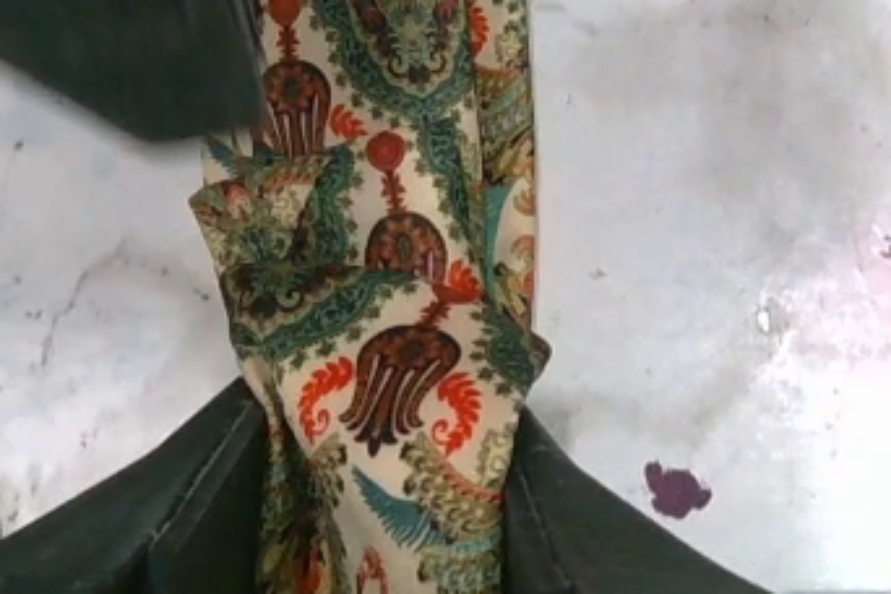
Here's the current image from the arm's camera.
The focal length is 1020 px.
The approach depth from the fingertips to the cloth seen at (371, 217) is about 1.7 centimetres.
